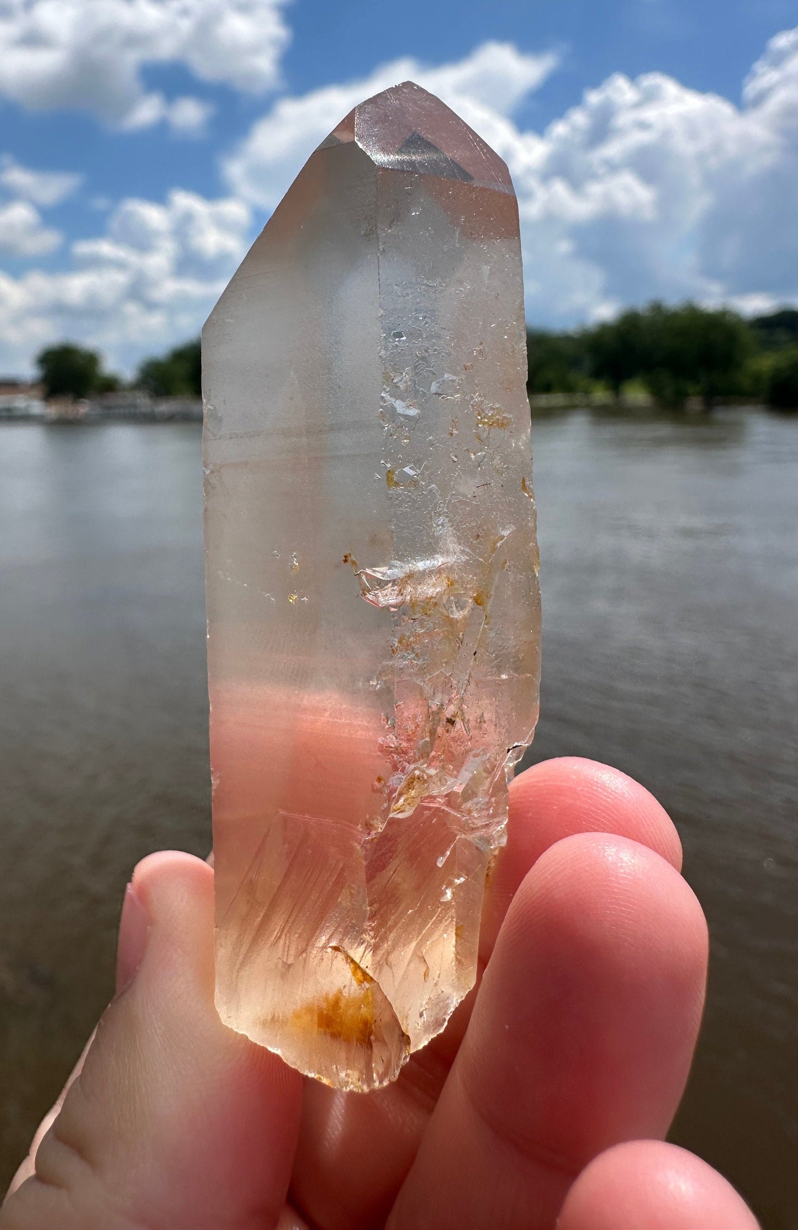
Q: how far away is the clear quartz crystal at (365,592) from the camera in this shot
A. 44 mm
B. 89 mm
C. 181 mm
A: B. 89 mm
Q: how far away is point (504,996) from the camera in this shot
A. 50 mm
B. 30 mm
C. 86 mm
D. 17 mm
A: C. 86 mm
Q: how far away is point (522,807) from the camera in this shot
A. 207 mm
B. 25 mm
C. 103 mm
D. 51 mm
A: C. 103 mm
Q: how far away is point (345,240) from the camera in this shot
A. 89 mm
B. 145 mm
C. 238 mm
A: A. 89 mm
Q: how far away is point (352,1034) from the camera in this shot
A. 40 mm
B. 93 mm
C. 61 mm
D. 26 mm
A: B. 93 mm
